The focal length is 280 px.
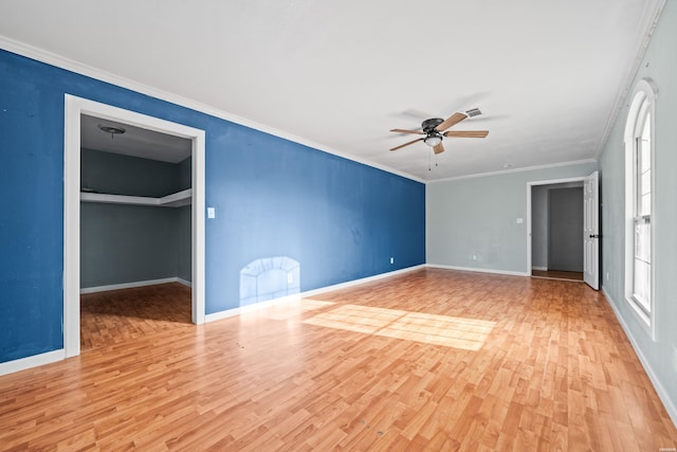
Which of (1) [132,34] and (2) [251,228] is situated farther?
(2) [251,228]

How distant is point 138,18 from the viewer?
1976 mm

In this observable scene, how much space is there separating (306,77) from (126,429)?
2938mm

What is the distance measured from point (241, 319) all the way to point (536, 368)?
10.0 ft

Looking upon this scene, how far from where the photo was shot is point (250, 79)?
2.79 m

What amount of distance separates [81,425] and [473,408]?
7.55 ft

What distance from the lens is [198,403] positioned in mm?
1813

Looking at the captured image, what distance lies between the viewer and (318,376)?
2.16m

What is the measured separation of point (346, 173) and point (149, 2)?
13.0 feet

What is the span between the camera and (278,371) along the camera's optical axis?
225cm

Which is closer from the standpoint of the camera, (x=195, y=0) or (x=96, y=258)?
(x=195, y=0)

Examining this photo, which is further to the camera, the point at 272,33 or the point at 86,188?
the point at 86,188

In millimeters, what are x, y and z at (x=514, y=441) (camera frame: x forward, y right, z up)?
(1479, 915, -1121)

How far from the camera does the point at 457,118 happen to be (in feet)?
9.92

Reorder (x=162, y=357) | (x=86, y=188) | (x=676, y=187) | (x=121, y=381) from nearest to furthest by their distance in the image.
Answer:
(x=676, y=187) < (x=121, y=381) < (x=162, y=357) < (x=86, y=188)

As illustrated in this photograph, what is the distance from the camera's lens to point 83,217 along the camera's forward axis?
5191mm

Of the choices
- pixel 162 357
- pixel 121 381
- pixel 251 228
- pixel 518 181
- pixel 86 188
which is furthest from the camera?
pixel 518 181

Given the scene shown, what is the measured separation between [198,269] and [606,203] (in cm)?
593

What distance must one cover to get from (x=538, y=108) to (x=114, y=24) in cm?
424

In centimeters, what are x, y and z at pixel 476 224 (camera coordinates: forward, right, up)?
(744, 361, 3)

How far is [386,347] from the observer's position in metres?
2.68

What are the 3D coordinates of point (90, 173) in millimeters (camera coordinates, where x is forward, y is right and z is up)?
(5273, -4592, 979)

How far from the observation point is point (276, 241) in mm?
4234
